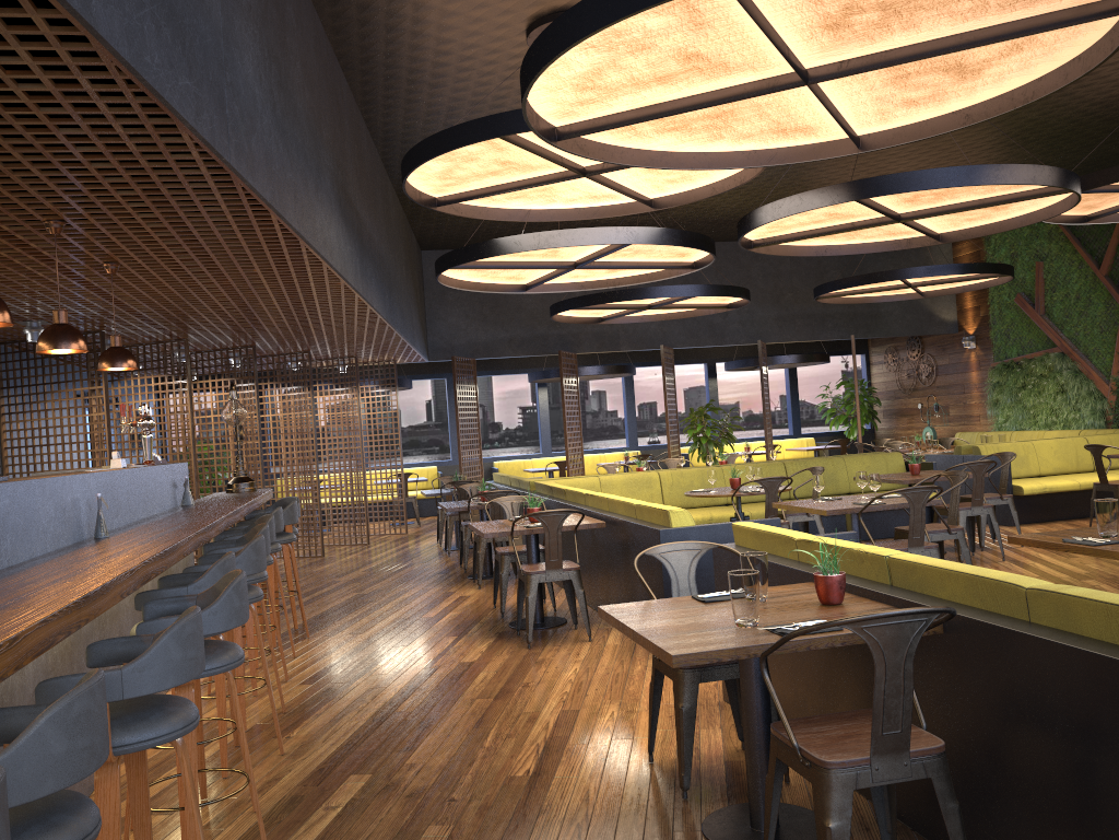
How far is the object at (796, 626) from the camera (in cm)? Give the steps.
Edge pixels: (769, 631), (827, 621)
Actual size ≈ 18.8 cm
Size in the image = √((827 − 769)² + (631 − 621)²) = 59 px
Focal length ≈ 970 px
Depth = focal length × actual size ÷ size in the image = 970 × 18.8 ÷ 59 = 309.1 cm
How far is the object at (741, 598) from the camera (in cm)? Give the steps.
Edge pixels: (743, 569), (743, 627)
Actual size ≈ 19.0 cm
Size in the image = 627 − 569 = 58 px
Depth = focal length × actual size ÷ size in the image = 970 × 19.0 ÷ 58 = 317.8 cm
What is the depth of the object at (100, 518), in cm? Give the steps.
Edge pixels: (101, 493), (100, 539)
Actual size ≈ 21.4 cm
Size in the image = √((101 − 100)² + (539 − 493)²) = 46 px
Depth = focal length × actual size ÷ size in the image = 970 × 21.4 ÷ 46 = 451.3 cm
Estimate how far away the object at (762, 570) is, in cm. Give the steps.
Edge pixels: (757, 550), (761, 602)
Actual size ≈ 19.1 cm
Size in the image = √((761 − 757)² + (602 − 550)²) = 52 px
Depth = focal length × actual size ÷ size in the image = 970 × 19.1 ÷ 52 = 356.3 cm
